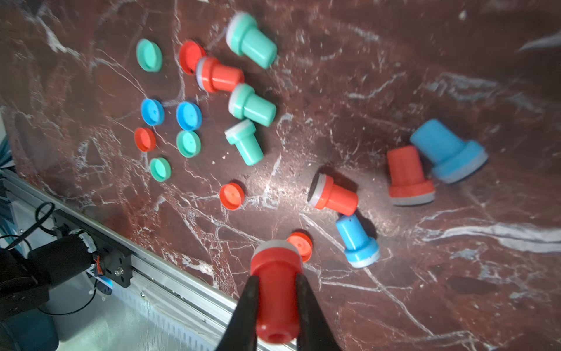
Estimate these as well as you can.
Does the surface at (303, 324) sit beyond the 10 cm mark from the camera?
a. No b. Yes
a

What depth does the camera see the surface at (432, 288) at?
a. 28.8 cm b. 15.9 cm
b

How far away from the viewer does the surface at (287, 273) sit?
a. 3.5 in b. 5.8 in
a

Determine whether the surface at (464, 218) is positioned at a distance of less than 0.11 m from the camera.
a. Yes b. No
b

